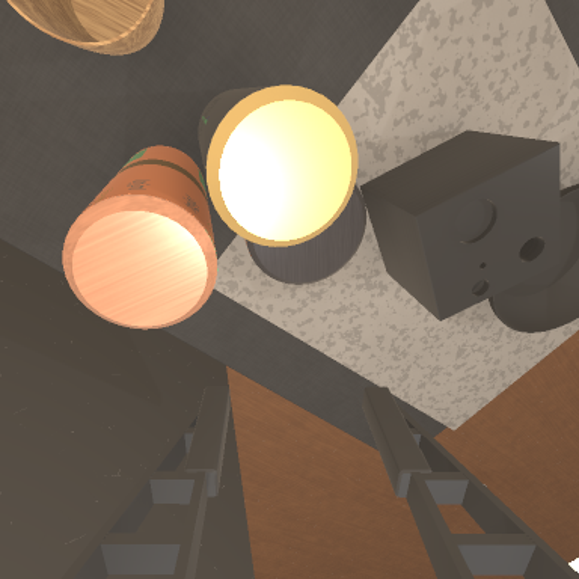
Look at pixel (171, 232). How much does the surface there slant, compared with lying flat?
0 degrees.

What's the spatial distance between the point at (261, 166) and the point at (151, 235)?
4 cm.

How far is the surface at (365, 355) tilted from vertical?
90 degrees.

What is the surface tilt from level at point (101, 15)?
0 degrees.

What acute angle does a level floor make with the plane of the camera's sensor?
32 degrees.

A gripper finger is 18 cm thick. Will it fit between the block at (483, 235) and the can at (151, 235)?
No.

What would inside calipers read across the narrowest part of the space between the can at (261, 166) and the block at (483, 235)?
7 cm.

